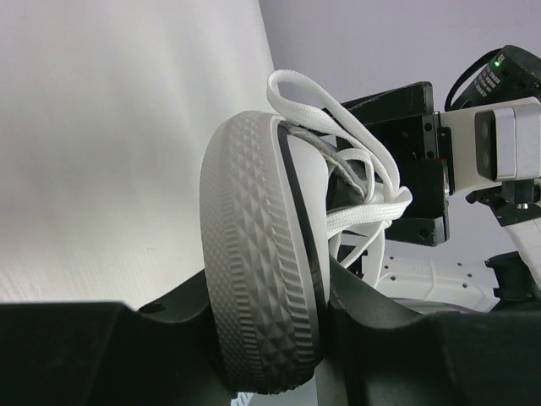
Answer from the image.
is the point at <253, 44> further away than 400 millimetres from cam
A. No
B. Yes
B
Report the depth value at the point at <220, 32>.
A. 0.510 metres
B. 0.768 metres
A
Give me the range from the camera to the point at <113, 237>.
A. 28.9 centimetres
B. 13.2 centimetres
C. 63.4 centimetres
A
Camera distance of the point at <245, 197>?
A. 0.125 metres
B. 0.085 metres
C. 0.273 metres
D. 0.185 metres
B
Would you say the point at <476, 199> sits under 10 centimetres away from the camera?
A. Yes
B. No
B
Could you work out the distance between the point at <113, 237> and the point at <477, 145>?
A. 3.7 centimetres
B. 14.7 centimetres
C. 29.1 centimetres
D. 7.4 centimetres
C
